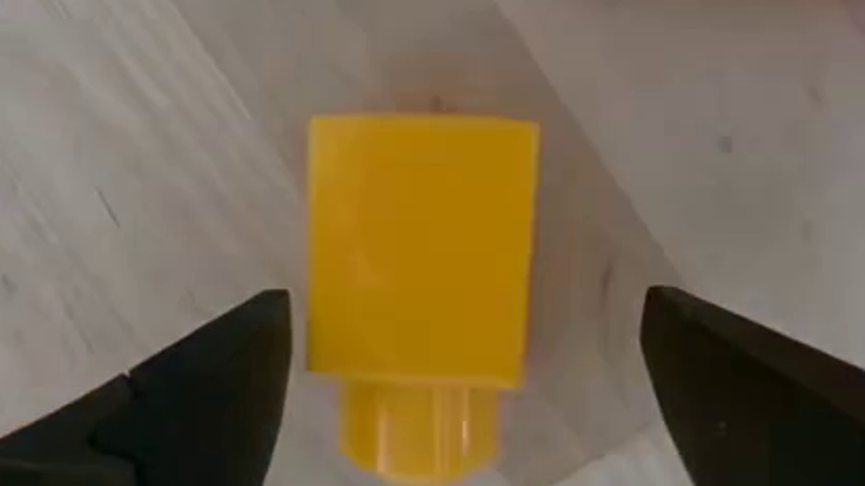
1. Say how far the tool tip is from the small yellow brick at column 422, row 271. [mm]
17
